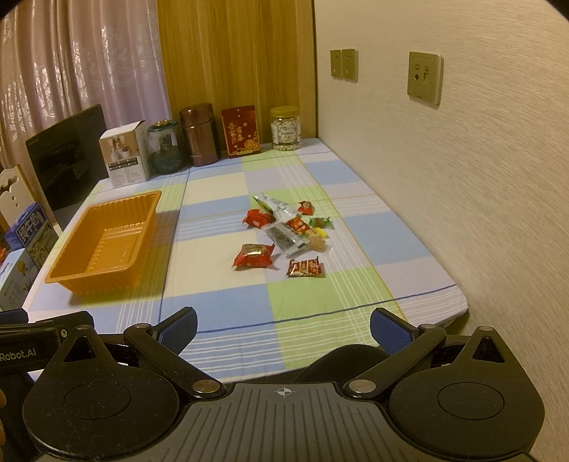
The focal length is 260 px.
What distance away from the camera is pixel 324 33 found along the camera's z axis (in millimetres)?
627

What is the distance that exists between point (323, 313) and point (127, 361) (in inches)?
12.17

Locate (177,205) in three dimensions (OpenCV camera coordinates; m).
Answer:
(-0.265, -0.102, 0.630)

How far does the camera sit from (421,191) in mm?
434

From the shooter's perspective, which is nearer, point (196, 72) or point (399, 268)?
point (399, 268)

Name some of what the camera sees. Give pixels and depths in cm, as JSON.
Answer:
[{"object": "red wrapped snack", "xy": [254, 255], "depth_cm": 42.6}, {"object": "checked tablecloth", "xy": [221, 306], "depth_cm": 38.2}, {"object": "wall", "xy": [462, 213], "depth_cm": 33.7}, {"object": "silver-and-green packet", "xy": [274, 206], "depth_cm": 54.4}, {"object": "small red-brown packet", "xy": [305, 267], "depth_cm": 41.5}]

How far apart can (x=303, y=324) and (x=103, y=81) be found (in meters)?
1.882

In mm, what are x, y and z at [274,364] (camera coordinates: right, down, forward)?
(-11, 146, 305)

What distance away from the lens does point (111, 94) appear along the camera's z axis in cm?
125.4

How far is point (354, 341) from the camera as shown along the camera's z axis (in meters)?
0.320

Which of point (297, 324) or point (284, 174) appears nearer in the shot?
point (297, 324)

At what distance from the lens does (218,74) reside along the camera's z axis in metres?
0.723

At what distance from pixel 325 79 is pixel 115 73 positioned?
1.408 m

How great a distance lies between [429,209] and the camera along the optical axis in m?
0.423

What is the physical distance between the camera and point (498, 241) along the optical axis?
0.272 meters

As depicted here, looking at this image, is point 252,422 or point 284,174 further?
point 284,174

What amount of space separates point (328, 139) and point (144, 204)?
0.617 meters

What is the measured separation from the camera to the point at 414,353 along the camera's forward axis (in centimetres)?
7.0
